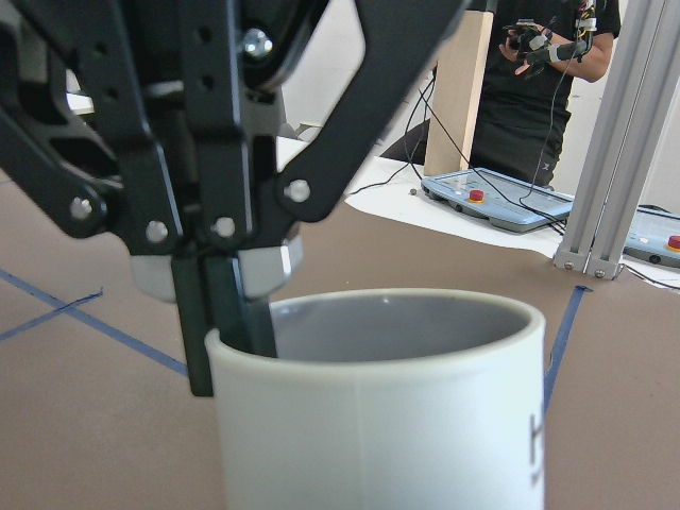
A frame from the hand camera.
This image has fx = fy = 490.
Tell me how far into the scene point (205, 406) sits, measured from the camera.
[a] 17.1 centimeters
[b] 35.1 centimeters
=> b
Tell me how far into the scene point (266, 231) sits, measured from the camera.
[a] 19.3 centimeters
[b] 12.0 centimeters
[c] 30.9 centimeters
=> b
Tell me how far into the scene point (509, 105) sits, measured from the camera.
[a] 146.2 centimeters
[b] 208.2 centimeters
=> a
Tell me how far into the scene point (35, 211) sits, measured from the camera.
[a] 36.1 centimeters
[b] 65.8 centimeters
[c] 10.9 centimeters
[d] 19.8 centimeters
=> b
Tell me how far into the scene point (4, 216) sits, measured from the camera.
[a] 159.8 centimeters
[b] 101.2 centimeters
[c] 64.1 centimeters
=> c
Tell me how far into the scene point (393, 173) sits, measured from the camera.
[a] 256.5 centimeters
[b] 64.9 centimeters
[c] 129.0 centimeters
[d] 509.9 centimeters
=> c
